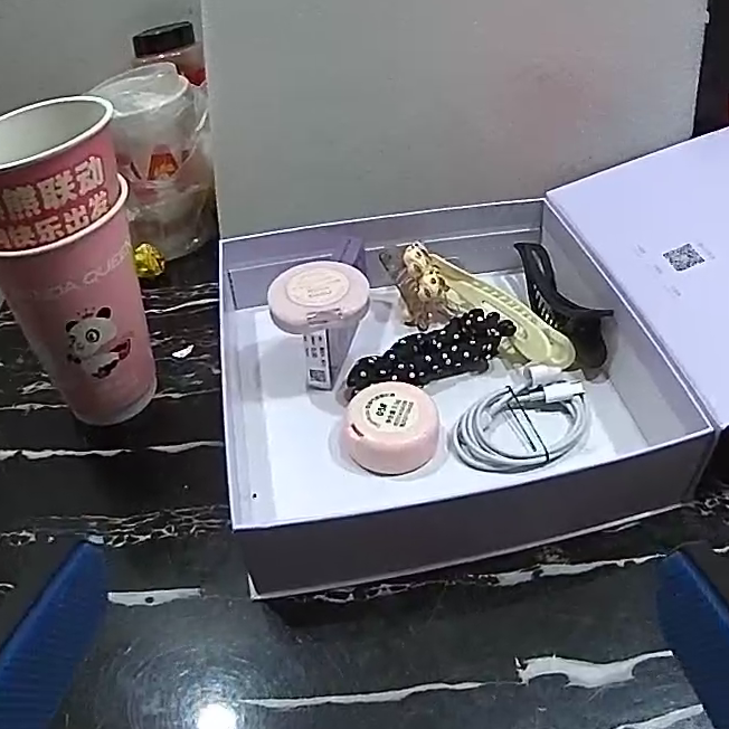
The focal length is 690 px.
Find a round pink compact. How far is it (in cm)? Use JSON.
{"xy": [394, 426], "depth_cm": 34.0}
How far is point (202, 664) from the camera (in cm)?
27.1
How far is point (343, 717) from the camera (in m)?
0.253
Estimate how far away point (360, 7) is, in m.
0.399
